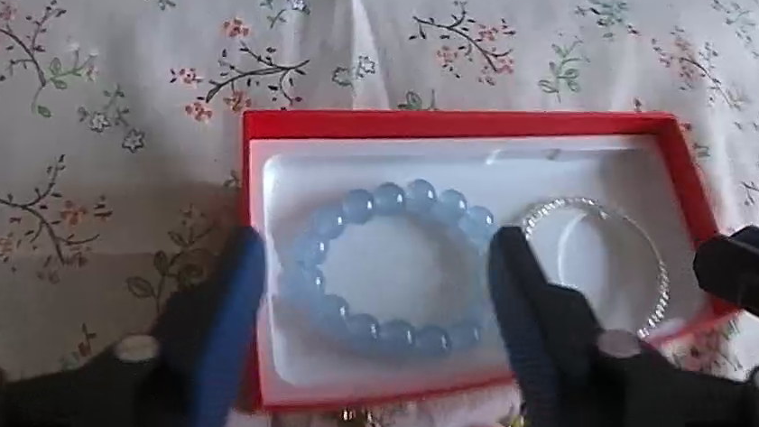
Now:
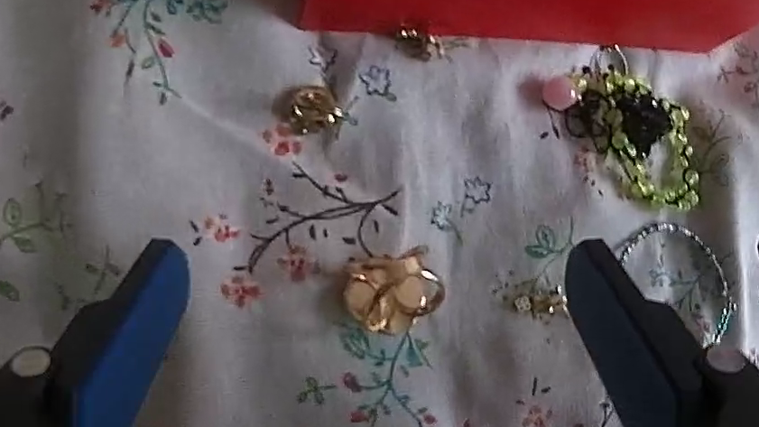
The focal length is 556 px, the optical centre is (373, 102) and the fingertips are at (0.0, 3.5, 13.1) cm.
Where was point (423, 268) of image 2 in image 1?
out of view
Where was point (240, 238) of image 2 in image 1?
out of view
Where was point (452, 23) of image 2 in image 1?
[391, 396]
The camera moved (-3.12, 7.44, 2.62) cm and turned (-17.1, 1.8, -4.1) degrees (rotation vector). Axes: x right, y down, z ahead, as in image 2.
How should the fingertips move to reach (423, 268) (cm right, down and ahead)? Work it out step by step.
In image 1: out of view, so can't triangulate
Depth by eye ≈ 15.7 cm
Right of the camera = (x − centre x) × depth ÷ focal length = (423 − 373) × 15.7 ÷ 556 = 1.4 cm
Down from the camera = (y − centre y) × depth ÷ focal length = (268 − 102) × 15.7 ÷ 556 = 4.7 cm
From the fingertips = (right, down, depth) − fingertips = (1.4, 4.7, 15.7) − (0.0, 3.5, 13.1) = (1.4, 1.2, 2.6) cm
Between the fingers? no
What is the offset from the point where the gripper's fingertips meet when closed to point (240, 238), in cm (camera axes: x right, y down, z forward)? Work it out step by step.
In image 1: out of view, so can't triangulate
Depth by eye ≈ 14.3 cm
Right of the camera ≈ -3.6 cm
Down from the camera ≈ 3.6 cm
From the fingertips = (right, down, depth) − fingertips = (-3.6, 3.6, 14.3) − (0.0, 3.5, 13.1) = (-3.6, 0.1, 1.2) cm
Between the fingers? maybe
